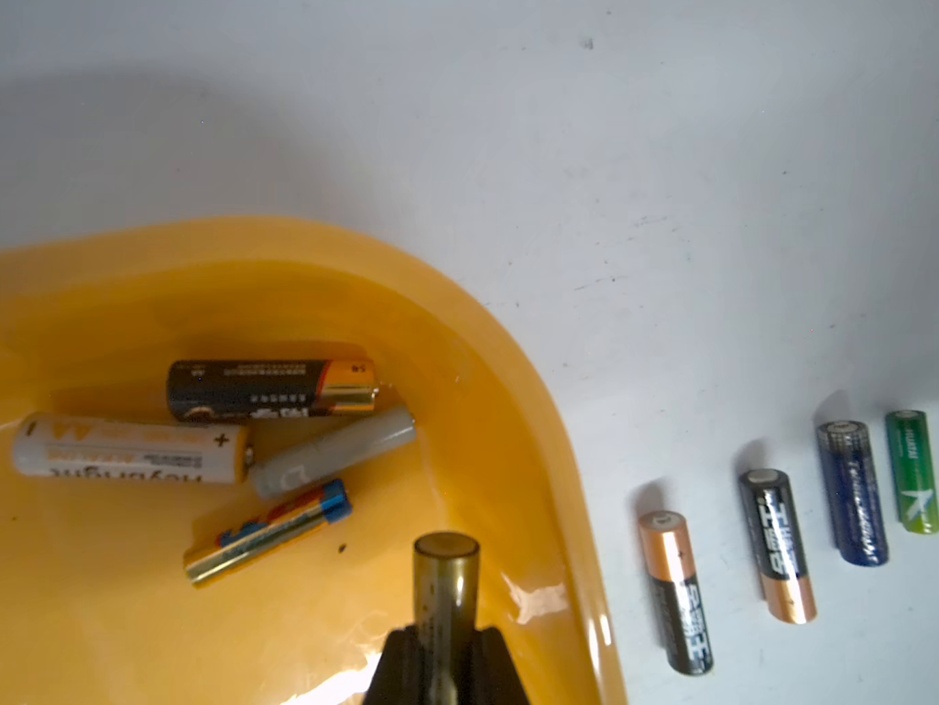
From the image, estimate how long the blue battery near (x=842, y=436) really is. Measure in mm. 49 mm
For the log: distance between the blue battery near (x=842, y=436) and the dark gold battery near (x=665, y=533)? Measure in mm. 74 mm
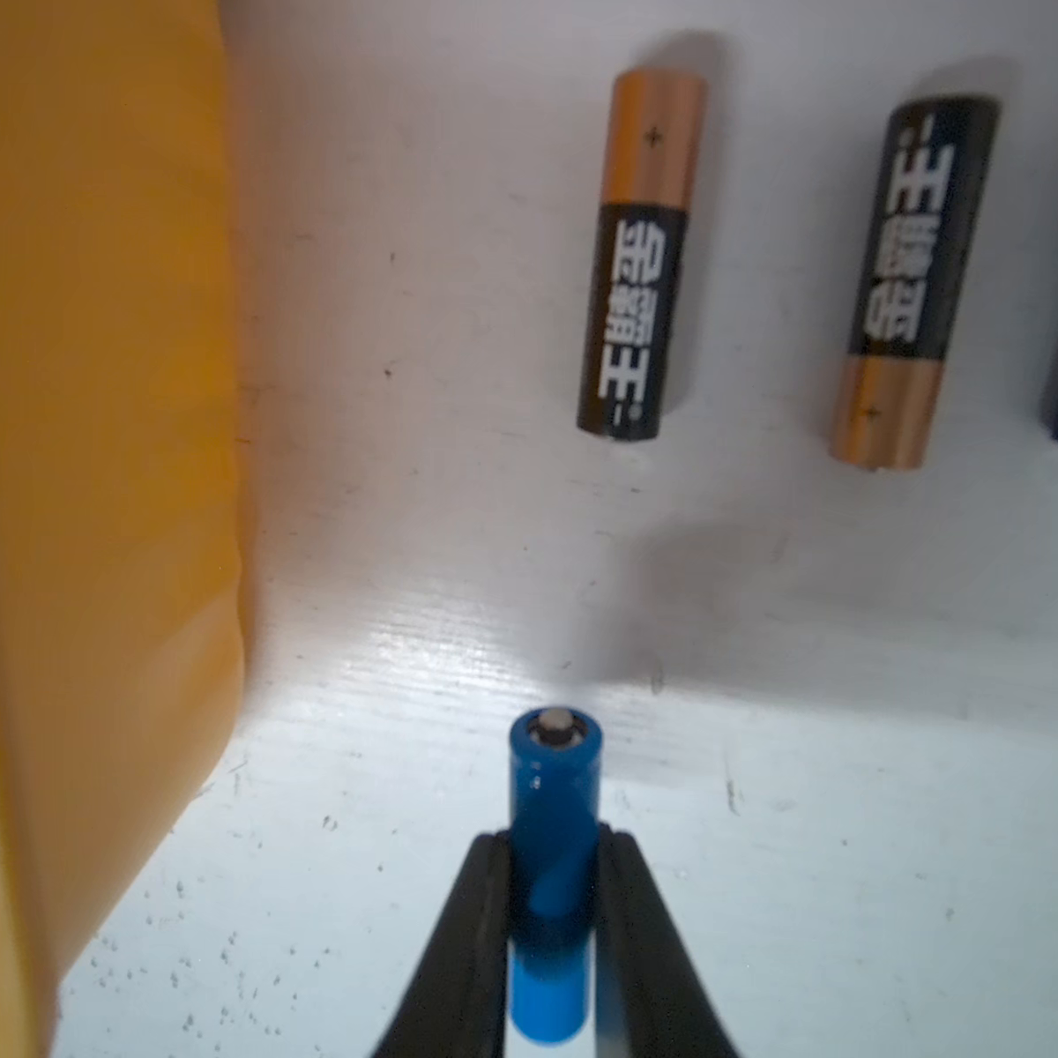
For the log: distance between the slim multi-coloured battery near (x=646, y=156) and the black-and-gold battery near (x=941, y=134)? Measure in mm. 39 mm
